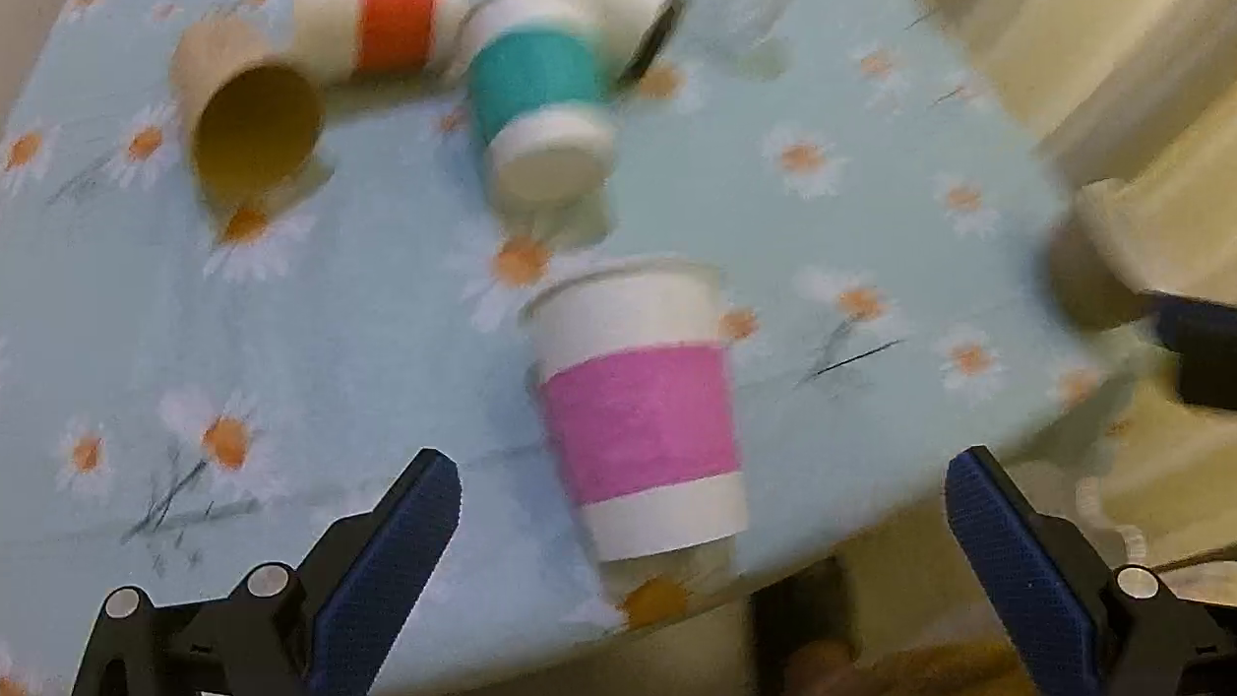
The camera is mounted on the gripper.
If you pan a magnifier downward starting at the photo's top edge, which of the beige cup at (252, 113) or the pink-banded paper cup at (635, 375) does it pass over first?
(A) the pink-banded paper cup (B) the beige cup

(B) the beige cup

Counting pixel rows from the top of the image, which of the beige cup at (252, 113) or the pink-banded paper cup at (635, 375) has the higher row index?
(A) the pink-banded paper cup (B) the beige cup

(A) the pink-banded paper cup

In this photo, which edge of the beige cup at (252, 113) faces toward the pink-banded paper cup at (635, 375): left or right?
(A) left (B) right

(B) right

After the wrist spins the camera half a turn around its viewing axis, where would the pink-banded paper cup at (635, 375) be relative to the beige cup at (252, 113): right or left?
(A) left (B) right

(A) left

